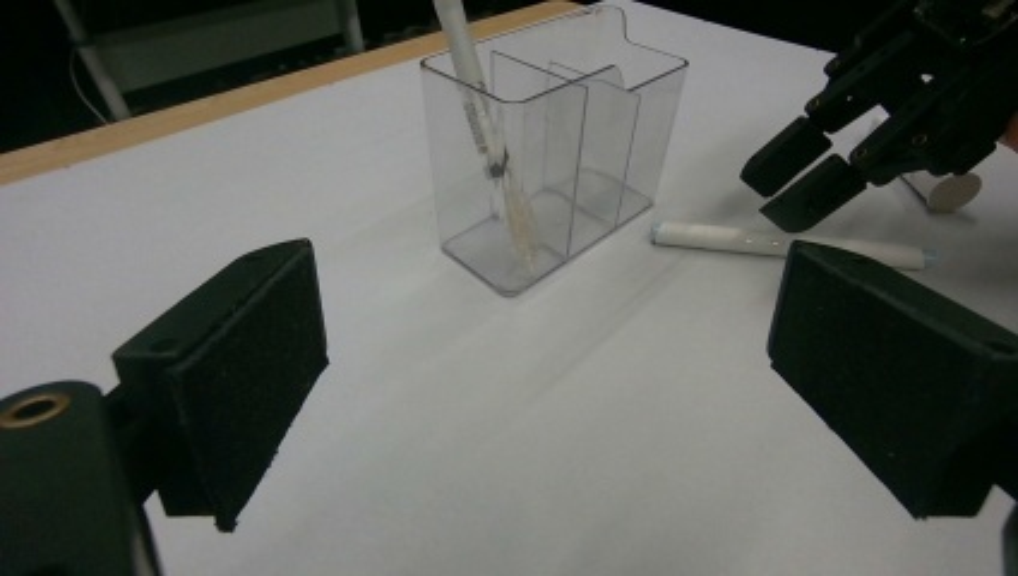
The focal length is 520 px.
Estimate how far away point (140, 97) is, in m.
1.73
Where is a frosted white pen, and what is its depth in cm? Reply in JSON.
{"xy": [704, 236], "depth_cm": 28.4}
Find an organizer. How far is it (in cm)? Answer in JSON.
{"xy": [577, 102], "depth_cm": 21.4}
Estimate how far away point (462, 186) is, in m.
0.24
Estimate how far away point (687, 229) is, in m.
0.29
